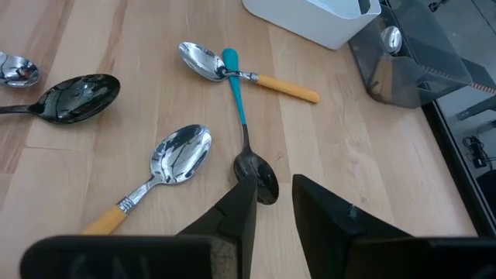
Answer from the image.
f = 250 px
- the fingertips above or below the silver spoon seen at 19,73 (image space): below
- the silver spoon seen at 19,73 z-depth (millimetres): 201
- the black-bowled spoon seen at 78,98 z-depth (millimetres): 201
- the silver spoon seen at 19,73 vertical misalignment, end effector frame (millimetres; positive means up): 36
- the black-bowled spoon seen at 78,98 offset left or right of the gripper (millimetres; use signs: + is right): -148
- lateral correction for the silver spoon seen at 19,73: left
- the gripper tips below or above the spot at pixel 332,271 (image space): above
